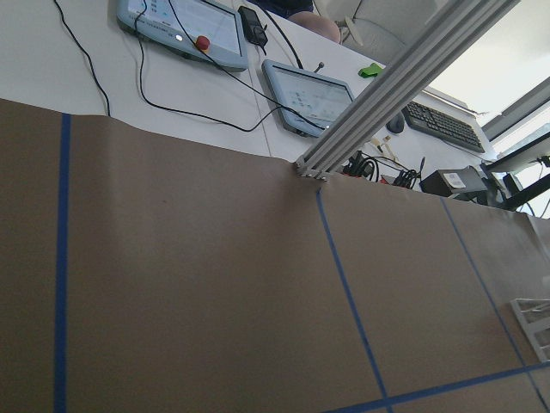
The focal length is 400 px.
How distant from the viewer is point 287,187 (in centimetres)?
67.6

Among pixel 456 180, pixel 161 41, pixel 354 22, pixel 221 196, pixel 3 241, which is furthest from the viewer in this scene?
pixel 354 22

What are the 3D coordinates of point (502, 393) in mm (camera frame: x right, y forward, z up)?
(392, 687, -319)

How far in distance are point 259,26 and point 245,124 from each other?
386mm

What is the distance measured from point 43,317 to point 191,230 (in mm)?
198

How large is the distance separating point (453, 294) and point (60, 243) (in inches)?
26.68

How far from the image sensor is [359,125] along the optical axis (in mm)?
613

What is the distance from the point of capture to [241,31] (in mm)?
999

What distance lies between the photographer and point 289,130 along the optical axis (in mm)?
945

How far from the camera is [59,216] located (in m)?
0.444

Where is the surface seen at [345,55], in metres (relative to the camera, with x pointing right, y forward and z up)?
(0.235, 1.349, 0.517)

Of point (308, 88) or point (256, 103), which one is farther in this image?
point (308, 88)

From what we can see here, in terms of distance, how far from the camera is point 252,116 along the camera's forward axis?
2.953 feet

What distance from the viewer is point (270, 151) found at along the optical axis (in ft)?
2.857

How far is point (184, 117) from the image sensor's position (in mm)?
782

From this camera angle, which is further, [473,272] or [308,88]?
[308,88]

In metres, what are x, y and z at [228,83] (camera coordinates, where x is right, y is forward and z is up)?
(-0.108, 0.915, 0.286)

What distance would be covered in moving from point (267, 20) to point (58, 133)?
0.853 m

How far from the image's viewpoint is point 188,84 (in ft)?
2.755

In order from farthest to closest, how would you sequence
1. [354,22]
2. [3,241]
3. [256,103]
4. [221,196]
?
[354,22], [256,103], [221,196], [3,241]

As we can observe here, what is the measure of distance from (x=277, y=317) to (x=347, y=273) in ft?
0.548

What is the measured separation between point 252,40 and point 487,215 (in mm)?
769

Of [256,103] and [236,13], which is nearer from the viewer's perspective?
[256,103]
